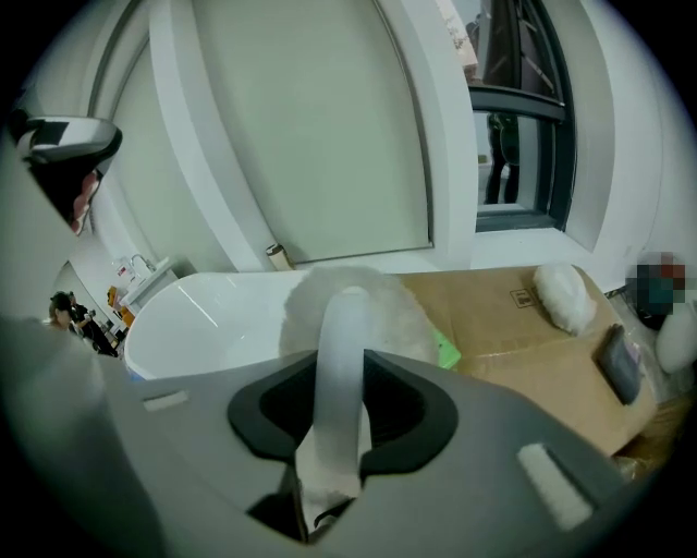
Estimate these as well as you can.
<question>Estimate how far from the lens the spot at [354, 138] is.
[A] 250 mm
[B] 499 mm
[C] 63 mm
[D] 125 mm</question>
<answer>[B]</answer>
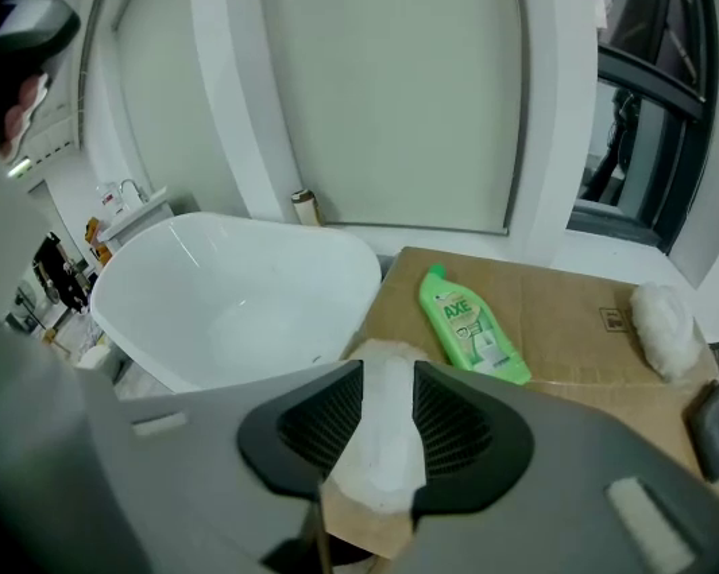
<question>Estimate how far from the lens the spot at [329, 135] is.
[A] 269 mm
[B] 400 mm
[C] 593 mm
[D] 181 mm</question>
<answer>[C]</answer>
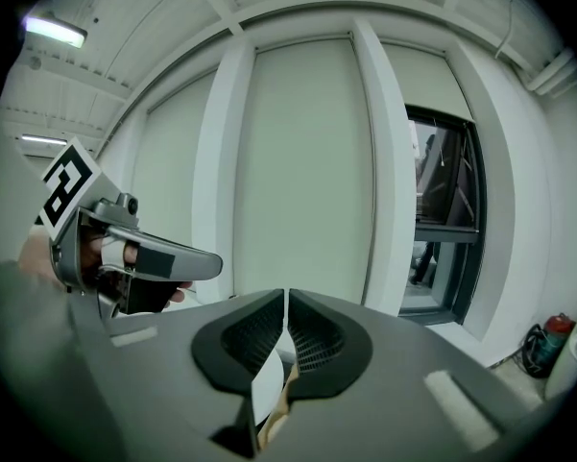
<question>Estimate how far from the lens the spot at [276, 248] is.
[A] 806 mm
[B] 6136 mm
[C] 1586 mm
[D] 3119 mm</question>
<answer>[A]</answer>
